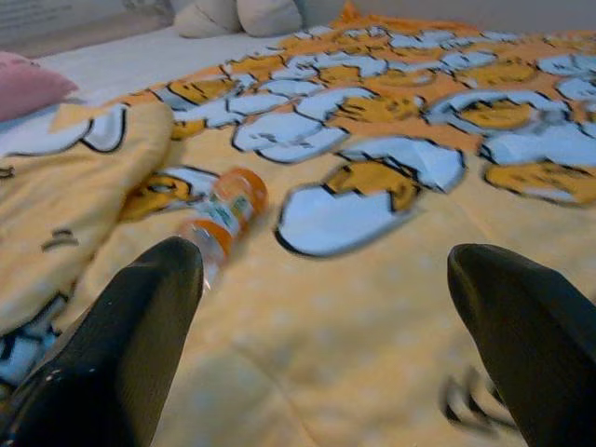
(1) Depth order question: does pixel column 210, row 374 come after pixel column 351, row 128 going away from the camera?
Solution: no
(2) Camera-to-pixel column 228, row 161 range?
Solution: 0.473 metres
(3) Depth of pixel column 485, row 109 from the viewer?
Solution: 0.549 metres
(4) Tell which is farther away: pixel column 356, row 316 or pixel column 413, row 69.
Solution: pixel column 413, row 69
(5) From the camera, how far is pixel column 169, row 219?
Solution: 0.378 metres
